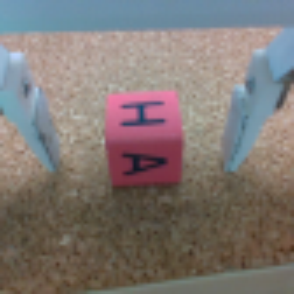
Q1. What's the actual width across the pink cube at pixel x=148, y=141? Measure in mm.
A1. Close to 33 mm.

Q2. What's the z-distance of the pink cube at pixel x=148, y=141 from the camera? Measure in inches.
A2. Approximately 6.5 in.

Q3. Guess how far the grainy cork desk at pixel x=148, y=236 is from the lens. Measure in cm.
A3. 16.9 cm or so.

